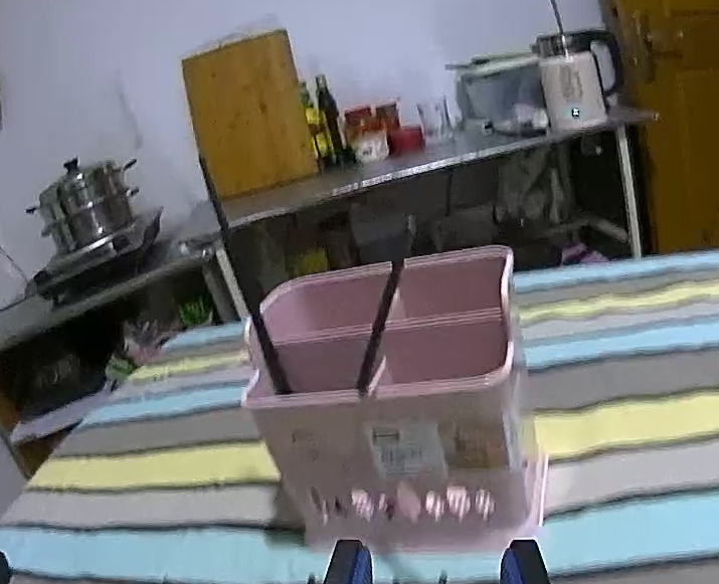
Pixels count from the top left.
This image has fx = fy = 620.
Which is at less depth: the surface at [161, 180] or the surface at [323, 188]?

surface at [323, 188]

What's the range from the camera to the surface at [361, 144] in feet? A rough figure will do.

5

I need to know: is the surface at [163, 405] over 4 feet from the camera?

No.

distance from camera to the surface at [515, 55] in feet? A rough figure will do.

5

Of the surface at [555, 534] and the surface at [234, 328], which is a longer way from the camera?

surface at [234, 328]

